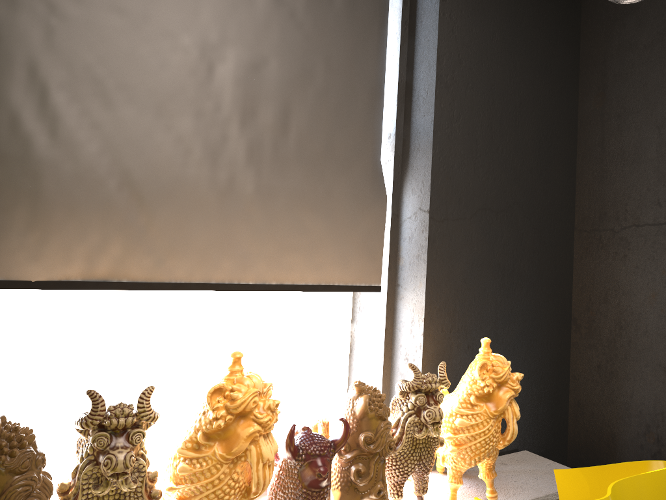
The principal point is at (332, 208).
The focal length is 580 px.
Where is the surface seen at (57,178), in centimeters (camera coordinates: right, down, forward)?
(-94, -10, 196)

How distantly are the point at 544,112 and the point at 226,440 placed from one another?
94.6 inches

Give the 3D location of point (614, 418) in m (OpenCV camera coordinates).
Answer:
(1.45, 1.08, 2.97)

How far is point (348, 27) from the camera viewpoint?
269cm

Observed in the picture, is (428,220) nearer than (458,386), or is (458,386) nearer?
(458,386)

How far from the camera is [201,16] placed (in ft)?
7.52

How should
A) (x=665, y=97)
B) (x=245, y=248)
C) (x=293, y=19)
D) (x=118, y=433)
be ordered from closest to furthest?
(x=118, y=433) → (x=245, y=248) → (x=293, y=19) → (x=665, y=97)

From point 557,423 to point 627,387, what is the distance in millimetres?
429

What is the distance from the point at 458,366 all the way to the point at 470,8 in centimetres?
173

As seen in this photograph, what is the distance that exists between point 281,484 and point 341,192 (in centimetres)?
128

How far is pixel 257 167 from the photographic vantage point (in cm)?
240

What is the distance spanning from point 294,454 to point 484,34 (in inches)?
85.0

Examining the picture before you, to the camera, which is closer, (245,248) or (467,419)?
(467,419)

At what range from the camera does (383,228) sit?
2.76 metres

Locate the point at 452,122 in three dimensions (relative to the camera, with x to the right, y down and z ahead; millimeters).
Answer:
(568, -410, 2738)

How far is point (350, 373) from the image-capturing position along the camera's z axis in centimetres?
296

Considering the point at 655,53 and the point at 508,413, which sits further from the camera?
the point at 655,53

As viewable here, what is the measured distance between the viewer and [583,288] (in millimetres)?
3172

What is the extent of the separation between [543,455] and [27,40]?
10.0 feet

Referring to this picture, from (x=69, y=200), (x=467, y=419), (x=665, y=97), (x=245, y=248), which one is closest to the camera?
(x=69, y=200)

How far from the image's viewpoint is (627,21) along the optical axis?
309 cm

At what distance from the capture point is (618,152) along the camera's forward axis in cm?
307

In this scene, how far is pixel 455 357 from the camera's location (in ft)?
8.91
